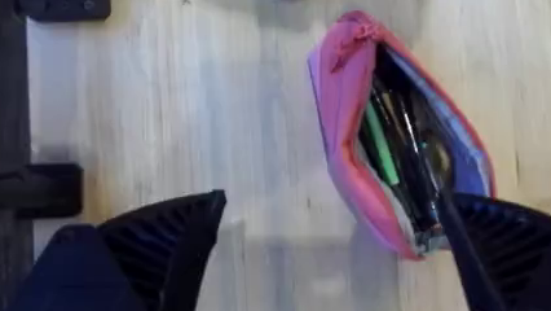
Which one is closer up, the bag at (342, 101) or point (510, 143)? Should be the bag at (342, 101).
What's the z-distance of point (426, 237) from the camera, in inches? Roughly 15.6in from the viewpoint.
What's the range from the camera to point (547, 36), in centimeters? The camera is 46.0cm from point (547, 36).
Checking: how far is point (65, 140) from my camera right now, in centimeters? The depth is 43.9cm.
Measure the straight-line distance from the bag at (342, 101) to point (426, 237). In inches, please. Just about 5.4in.
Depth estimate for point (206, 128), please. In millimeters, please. The depth is 443mm.
